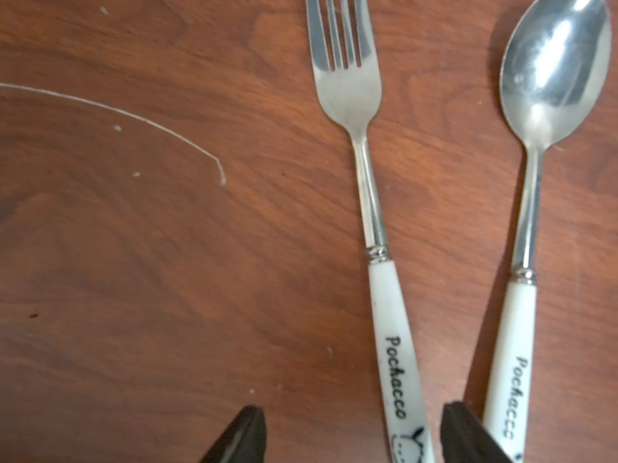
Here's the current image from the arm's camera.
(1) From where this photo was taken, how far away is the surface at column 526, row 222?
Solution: approx. 4.2 inches
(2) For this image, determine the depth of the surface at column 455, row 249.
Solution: approx. 4.4 inches
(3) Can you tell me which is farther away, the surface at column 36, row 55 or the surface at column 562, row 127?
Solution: the surface at column 36, row 55
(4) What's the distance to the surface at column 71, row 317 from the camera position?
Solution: approx. 5.0 inches
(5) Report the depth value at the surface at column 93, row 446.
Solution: approx. 4.8 inches
